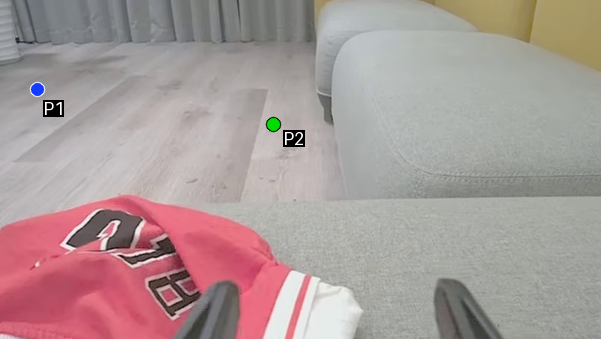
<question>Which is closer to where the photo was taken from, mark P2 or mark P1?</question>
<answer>mark P2</answer>
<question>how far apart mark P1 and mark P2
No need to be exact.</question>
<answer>around 4 feet</answer>
